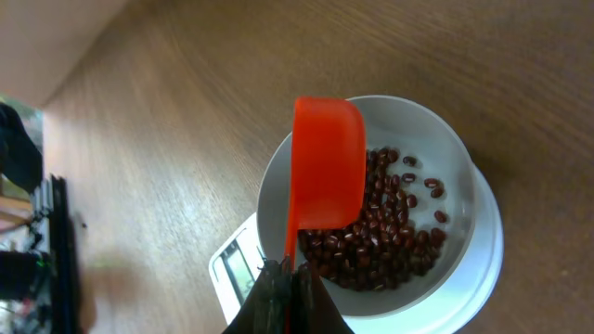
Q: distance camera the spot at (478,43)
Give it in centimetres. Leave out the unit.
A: 24.5
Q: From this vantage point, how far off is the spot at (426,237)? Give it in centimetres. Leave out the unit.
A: 17.0
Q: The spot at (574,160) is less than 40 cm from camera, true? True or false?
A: true
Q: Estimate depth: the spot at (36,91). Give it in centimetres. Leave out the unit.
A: 76.1
